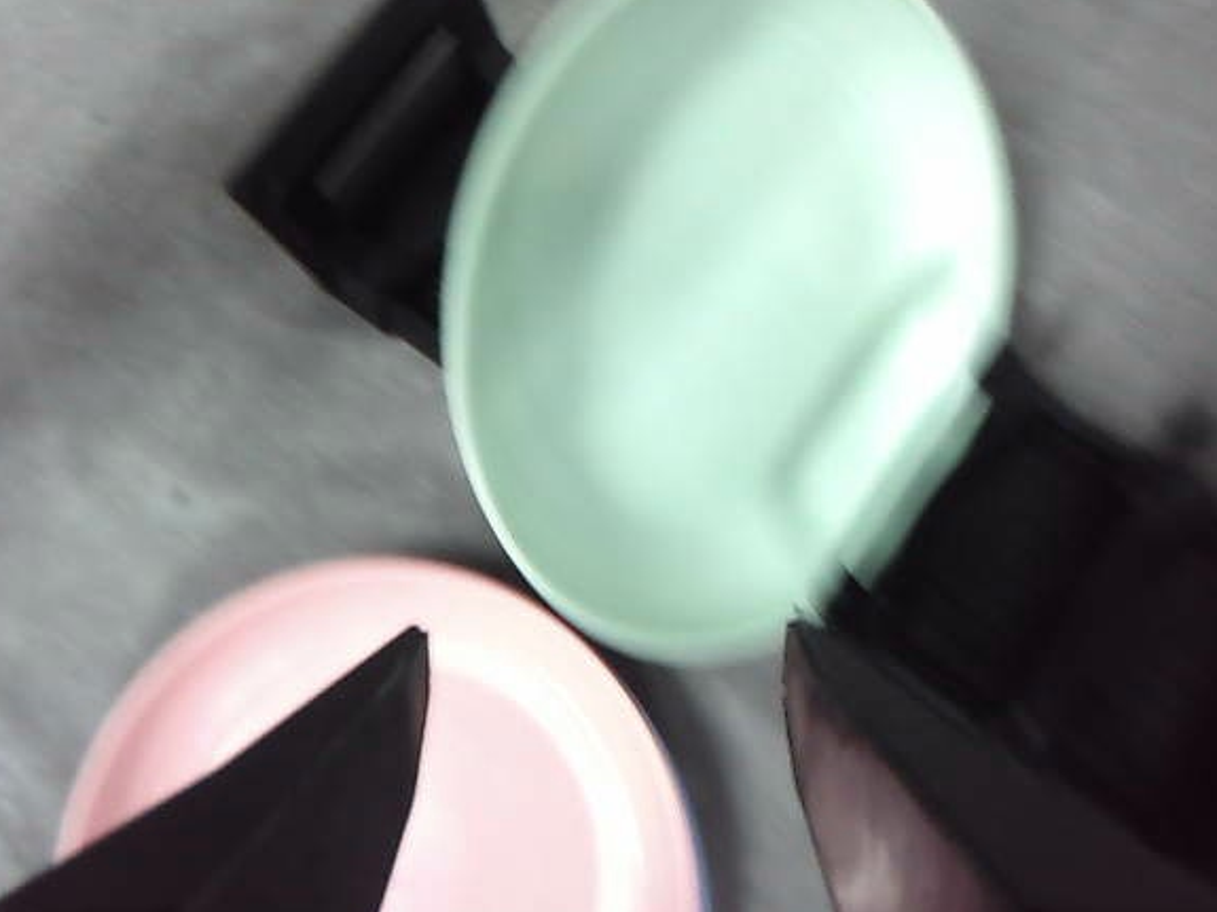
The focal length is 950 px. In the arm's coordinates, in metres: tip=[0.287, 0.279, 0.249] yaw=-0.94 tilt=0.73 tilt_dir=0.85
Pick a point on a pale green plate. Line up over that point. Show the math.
Pale green plate: pixel (727, 286)
Spot straight below the gripper: (714, 723)
Offset right in the image ≈ 0.012 m
Offset up in the image ≈ 0.125 m
Image right, in the arm's axes = (cos(yaw), sin(yaw)) = (cos(-0.94), sin(-0.94)) = (0.590, -0.808)
Image up, in the arm's axes = (-sin(yaw), cos(yaw)) = (0.808, 0.590)
Move = offset right * image right + offset up * image up = 0.012 * (0.590, -0.808) + 0.125 * (0.808, 0.590) = (0.108, 0.064) m
New position = tip + move = (0.287, 0.279) + (0.108, 0.064) = (0.395, 0.343) m
Length of the move = sqrt(0.108^2 + 0.064^2) = 0.126 m
Already lined up (within 0.02 m)? 0.126 >= 0.02, so no
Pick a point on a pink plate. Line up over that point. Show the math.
Pink plate: pixel (549, 826)
Spot straight below the gripper: (714, 723)
Offset right in the image ≈ -0.056 m
Offset up in the image ≈ -0.034 m
Image right, in the arm's axes = (cos(yaw), sin(yaw)) = (cos(-0.94), sin(-0.94)) = (0.590, -0.808)
Image up, in the arm's axes = (-sin(yaw), cos(yaw)) = (0.808, 0.590)
Move = offset right * image right + offset up * image up = -0.056 * (0.590, -0.808) + (-0.034) * (0.808, 0.590) = (-0.061, 0.025) m
New position = tip + move = (0.287, 0.279) + (-0.061, 0.025) = (0.226, 0.304) m
Length of the move = sqrt((-0.061)^2 + 0.025^2) = 0.066 m
Already lined up (within 0.02 m)? 0.066 >= 0.02, so no
